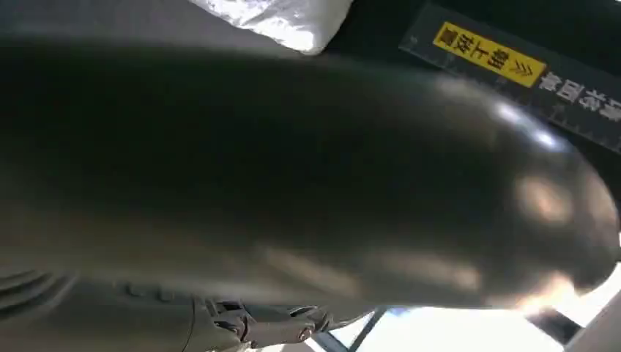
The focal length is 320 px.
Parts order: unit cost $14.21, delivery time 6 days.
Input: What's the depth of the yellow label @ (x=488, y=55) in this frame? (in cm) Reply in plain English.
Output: Close to 28.5 centimetres.
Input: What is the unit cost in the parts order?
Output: The unit cost is $14.21.
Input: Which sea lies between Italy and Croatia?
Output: The Adriatic Sea
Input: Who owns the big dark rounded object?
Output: Can't tell from the photo
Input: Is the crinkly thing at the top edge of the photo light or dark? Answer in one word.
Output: Light
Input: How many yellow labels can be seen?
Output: Just one
